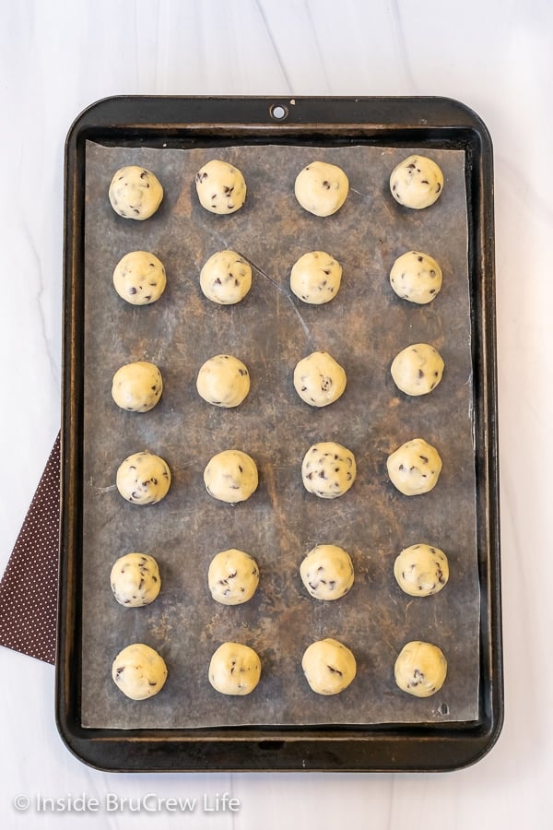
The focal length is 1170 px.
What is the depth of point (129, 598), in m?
0.754
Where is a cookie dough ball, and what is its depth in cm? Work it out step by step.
Location: (420, 669)
Endpoints: (418, 640), (422, 696)
Span in pixels = √((422 - 418)² + (696 - 640)²) = 56 px
Actual span ≈ 3.6 cm
Distance = focal length · actual span / span in pixels = 1170 · 3.6 / 56 = 75.2 cm
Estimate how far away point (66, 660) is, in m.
0.756
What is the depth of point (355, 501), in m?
0.781
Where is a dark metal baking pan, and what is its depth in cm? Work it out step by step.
Location: (480, 272)
Endpoints: (282, 765), (287, 101)
Span in pixels = √((287 - 282)² + (765 - 101)²) = 664 px
Actual span ≈ 43.8 cm
Distance = focal length · actual span / span in pixels = 1170 · 43.8 / 664 = 77.2 cm
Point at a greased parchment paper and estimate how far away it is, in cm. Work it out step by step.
Location: (276, 443)
Endpoints: (271, 148), (280, 724)
Span in pixels = √((280 - 271)² + (724 - 148)²) = 576 px
Actual span ≈ 38.4 cm
Distance = focal length · actual span / span in pixels = 1170 · 38.4 / 576 = 78.0 cm
